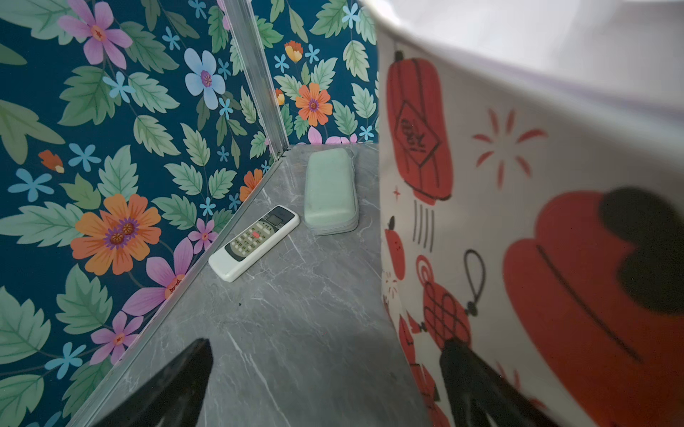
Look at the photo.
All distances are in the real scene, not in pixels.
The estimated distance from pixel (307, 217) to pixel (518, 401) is 27.6 cm.
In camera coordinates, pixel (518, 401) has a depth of 6.0 cm.
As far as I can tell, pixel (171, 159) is 37.1 cm from the camera.
